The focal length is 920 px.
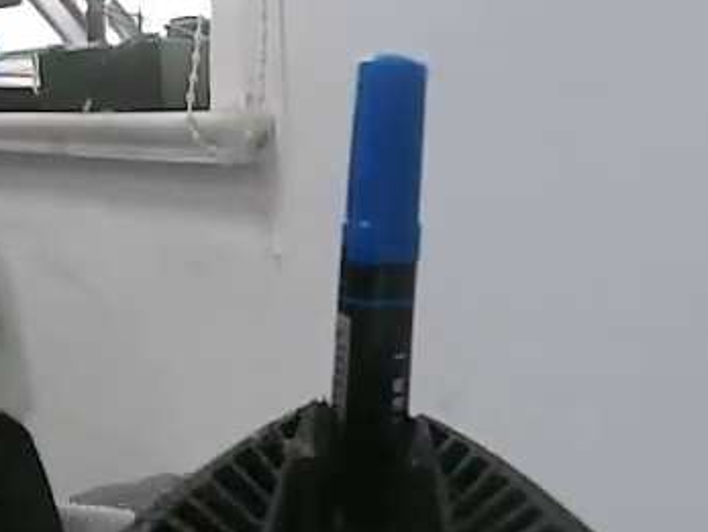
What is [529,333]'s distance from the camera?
45.9 cm

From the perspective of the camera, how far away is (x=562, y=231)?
1.445 ft

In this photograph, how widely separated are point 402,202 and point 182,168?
555mm

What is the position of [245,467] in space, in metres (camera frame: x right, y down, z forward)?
(-0.013, 0.025, 0.117)

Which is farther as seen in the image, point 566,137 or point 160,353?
point 160,353

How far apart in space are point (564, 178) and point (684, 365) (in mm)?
105

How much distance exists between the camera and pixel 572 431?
44.6 cm

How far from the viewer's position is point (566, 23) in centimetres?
43.1

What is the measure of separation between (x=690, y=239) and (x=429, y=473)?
0.311 meters

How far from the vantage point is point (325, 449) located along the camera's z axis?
12.4 centimetres

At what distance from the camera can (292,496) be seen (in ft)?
0.375

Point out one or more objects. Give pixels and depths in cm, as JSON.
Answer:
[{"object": "pen", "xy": [378, 223], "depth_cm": 12.1}]

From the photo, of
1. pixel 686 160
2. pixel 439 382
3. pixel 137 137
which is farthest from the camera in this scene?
pixel 137 137

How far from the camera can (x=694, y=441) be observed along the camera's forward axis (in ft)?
1.311

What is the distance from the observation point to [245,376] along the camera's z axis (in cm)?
63.0

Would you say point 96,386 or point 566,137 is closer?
point 566,137

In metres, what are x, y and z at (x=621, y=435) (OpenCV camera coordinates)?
(0.126, 0.080, 0.427)

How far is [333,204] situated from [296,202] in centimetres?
3.2
